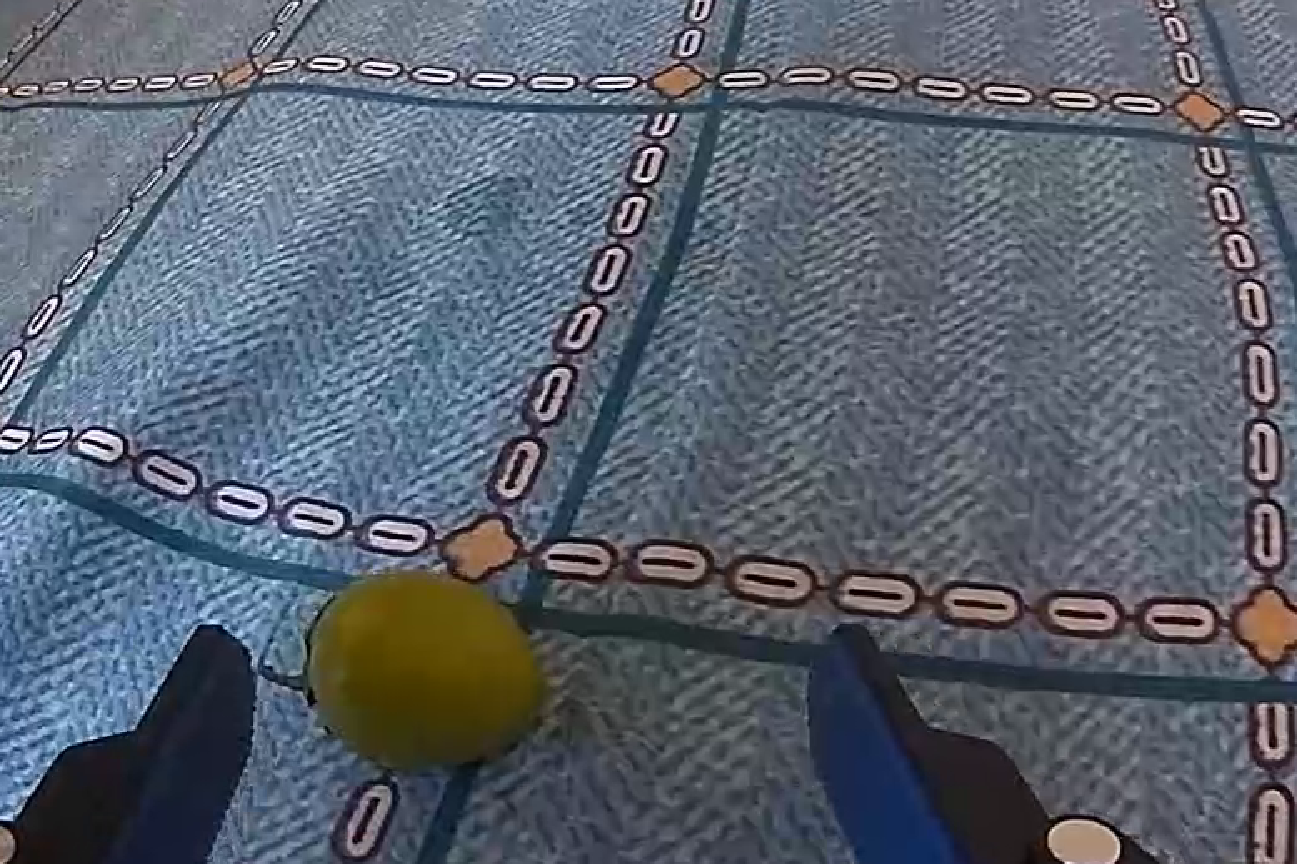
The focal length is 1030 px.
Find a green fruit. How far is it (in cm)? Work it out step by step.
Location: (427, 673)
Edge pixels: (309, 670), (540, 670)
Span in pixels = 540 − 309 = 231 px
Real span ≈ 3.1 cm
Distance from the camera = focal length × real span / span in pixels = 1030 × 3.1 / 231 = 13.8 cm
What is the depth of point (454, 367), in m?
0.194
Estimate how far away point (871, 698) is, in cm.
9.4
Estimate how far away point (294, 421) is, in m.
0.193
